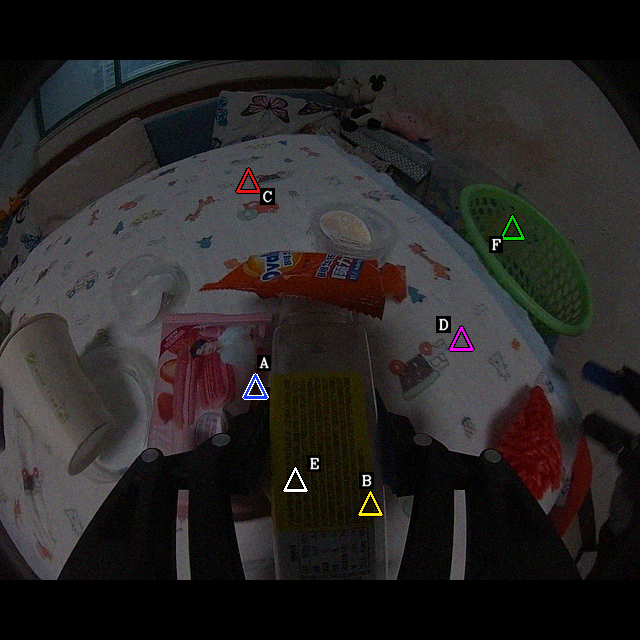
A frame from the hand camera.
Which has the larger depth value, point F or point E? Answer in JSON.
{"estimate": "point F"}
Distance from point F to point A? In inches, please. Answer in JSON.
{"estimate_in": 19.2}
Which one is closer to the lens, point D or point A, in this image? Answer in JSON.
{"estimate": "point A"}
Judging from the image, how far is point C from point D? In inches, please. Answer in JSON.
{"estimate_in": 12.0}
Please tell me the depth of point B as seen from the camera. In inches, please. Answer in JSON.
{"estimate_in": 2.7}
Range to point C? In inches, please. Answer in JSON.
{"estimate_in": 10.5}
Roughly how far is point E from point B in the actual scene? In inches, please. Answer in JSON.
{"estimate_in": 1.1}
